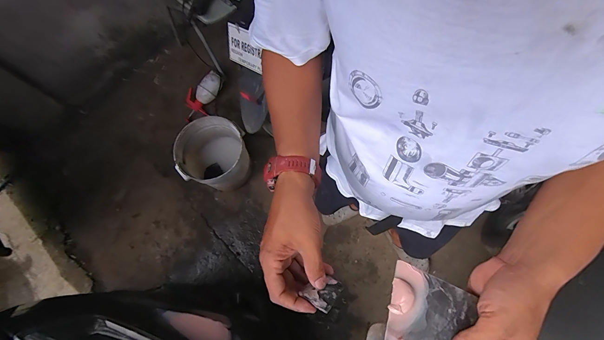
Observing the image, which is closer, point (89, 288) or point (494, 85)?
point (494, 85)

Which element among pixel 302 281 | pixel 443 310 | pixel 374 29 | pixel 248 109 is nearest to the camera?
pixel 374 29

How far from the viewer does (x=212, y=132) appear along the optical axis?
4.592 ft

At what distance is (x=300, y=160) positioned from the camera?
358mm

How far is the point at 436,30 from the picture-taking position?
203 millimetres

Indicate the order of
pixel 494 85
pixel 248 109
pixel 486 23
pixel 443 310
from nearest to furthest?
1. pixel 486 23
2. pixel 494 85
3. pixel 443 310
4. pixel 248 109

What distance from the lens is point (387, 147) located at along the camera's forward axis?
1.135 ft

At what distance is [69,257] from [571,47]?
1.915m

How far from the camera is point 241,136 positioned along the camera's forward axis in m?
1.253

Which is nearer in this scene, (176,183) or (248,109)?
(248,109)

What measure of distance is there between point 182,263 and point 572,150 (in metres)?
1.515

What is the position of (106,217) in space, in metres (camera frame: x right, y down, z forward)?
(-1.056, 0.255, 1.503)

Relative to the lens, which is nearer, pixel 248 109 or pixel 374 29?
pixel 374 29

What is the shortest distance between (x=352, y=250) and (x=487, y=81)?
1.255 meters

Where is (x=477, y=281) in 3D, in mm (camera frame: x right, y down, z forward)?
(205, 130, 325)

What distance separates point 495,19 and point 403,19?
6.0 centimetres

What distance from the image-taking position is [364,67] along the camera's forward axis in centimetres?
26.7

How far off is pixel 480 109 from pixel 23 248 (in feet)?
6.748

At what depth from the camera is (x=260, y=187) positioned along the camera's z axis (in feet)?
4.624

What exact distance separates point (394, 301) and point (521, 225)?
0.179 meters

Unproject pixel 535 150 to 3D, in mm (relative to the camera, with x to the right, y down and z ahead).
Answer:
(201, -17, 239)

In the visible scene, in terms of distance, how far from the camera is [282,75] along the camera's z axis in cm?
38.2

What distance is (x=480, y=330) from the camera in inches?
10.85
